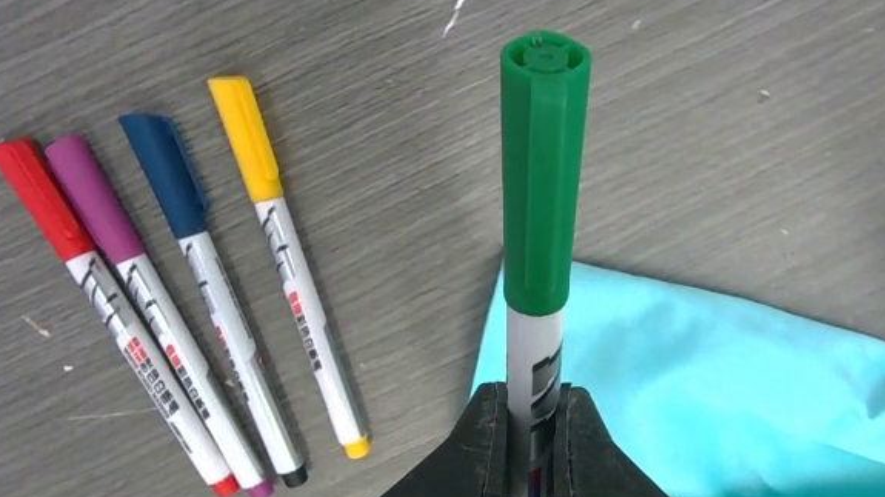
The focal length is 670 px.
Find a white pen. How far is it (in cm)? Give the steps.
Location: (153, 131)
Opposite edges: (143, 114), (304, 479)
Size in pixels = √((304 − 143)² + (479 − 114)²) = 399 px
True size ≈ 13.8 cm
Distance from the camera = focal length × true size / size in pixels = 670 × 13.8 / 399 = 23.2 cm
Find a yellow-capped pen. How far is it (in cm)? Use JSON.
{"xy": [230, 88], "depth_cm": 20.9}
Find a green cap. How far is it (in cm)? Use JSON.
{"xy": [542, 59], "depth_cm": 8.4}
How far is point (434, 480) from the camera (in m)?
0.089
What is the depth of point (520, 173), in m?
0.090
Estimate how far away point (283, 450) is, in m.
0.247
